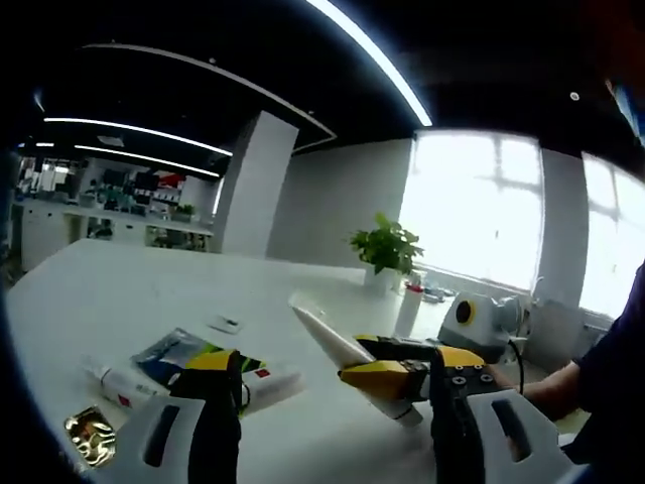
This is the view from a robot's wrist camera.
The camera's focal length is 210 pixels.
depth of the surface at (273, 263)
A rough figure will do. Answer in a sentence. Measured from the camera, the surface at (273, 263) is 114 cm away.
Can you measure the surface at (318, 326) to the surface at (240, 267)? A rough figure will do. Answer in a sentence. The direct distance between the surface at (318, 326) and the surface at (240, 267) works out to 80 cm.
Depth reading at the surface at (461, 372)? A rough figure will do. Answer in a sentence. The distance between the lens and the surface at (461, 372) is 7 cm.
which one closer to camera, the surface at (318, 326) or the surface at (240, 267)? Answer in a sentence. Weighing the surface at (318, 326) against the surface at (240, 267) for camera distance, the nearer is the surface at (318, 326).
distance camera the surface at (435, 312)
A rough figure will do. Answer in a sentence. From the look of it, the surface at (435, 312) is 82 cm from the camera.
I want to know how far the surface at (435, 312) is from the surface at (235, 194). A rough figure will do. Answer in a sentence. The Euclidean distance from the surface at (435, 312) to the surface at (235, 194) measures 262 cm.
